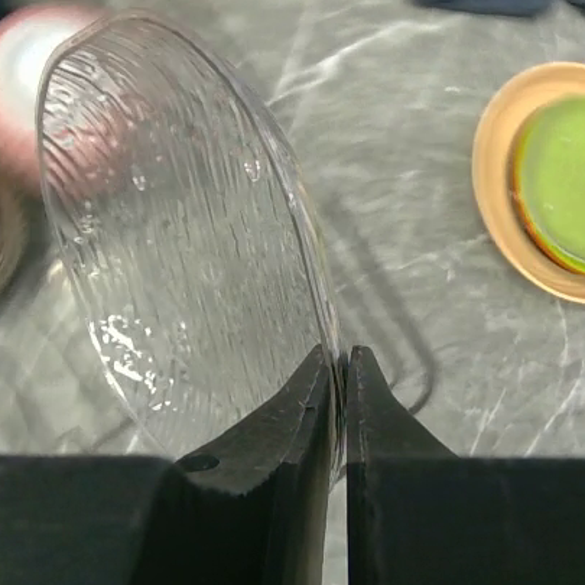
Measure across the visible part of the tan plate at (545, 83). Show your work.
Physical size ~ 20.0 cm
Edge pixels: (578, 64), (578, 302)
Size in the image = 302 - 64 = 238 px
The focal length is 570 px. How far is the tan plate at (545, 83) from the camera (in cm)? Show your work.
Distance = focal length * physical size / size in the image = 570 * 20.0 / 238 = 47.9 cm
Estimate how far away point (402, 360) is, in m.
0.43
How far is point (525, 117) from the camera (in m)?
0.46
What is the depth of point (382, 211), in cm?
43.7
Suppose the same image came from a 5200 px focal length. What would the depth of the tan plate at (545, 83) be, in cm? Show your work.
Distance = focal length * physical size / size in the image = 5200 * 20.0 / 238 = 437.0 cm
